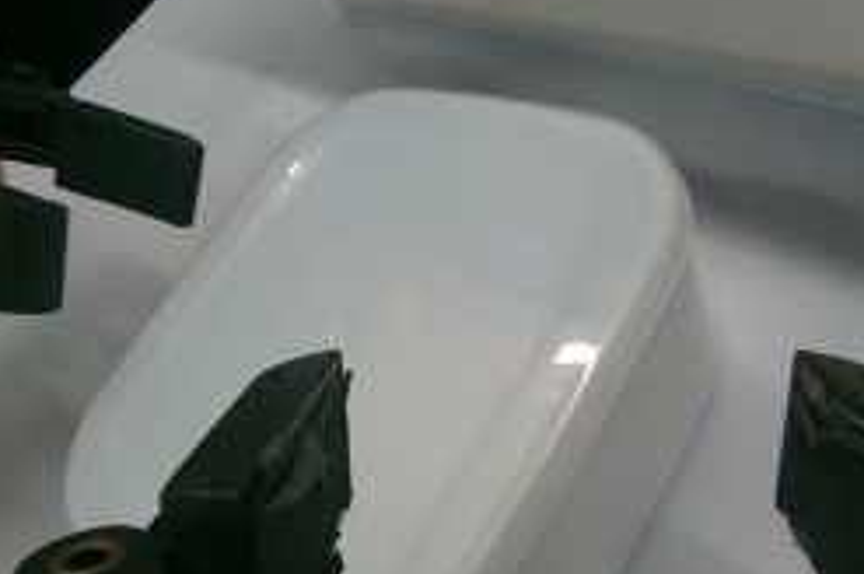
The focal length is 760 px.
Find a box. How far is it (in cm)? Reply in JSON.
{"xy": [428, 383], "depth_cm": 13.6}
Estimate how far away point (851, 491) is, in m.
0.08
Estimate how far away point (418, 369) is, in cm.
13.9
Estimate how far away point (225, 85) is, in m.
0.36
